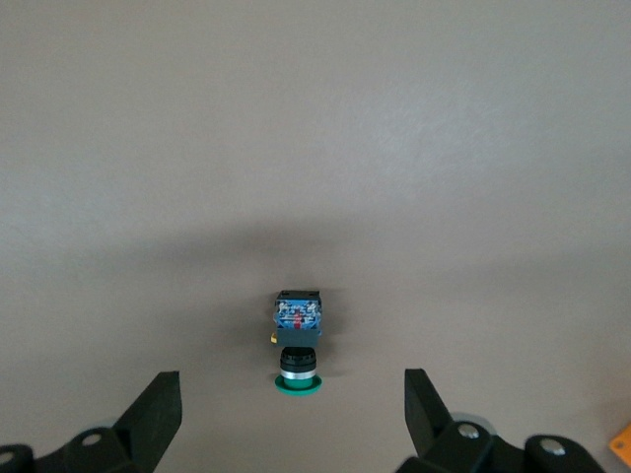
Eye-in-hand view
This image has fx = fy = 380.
The Euclidean distance from the button at (297,345) to the point at (606,345) measures 0.252m.
The point at (192,323) lies at a distance from the point at (144,174) of about 0.131m.
From the lens, the point at (144,174) is about 0.313m away.
The camera's distance to the button at (297,345) comes out to 0.296m.
The estimated depth of the point at (192,323) from the camera is 0.327m.
By my estimate, the point at (606,345) is 0.309m from the camera.
The point at (376,60) lies at roughly 0.291m from the camera.
The point at (582,63) sits 0.283m from the camera.
